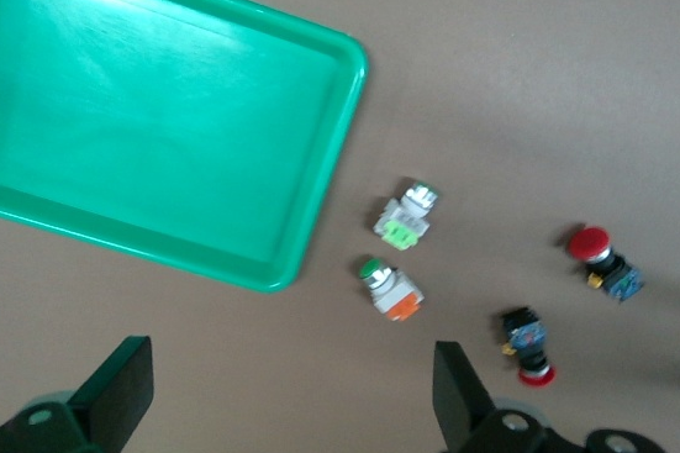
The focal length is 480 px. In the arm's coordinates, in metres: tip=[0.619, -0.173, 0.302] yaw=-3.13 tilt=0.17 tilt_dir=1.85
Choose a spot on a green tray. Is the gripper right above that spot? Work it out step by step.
Green tray: pixel (140, 111)
Where the gripper would land: (297, 174)
Offset right in the image ≈ -0.142 m
Offset up in the image ≈ 0.064 m
Image right, in the arm's axes = (cos(yaw), sin(yaw)) = (cos(-3.13), sin(-3.13)) = (-1.000, -0.012)
Image up, in the arm's axes = (-sin(yaw), cos(yaw)) = (0.012, -1.000)
Move = offset right × image right + offset up × image up = -0.142 × (-1.000, -0.012) + 0.064 × (0.012, -1.000) = (0.143, -0.062) m
Goal = tip + move = (0.619, -0.173) + (0.143, -0.062) = (0.762, -0.235) m
Distance to move = √(0.143² + (-0.062)²) = 0.156 m
Lined up (within 0.02 m)? 0.156 ≥ 0.02, so no
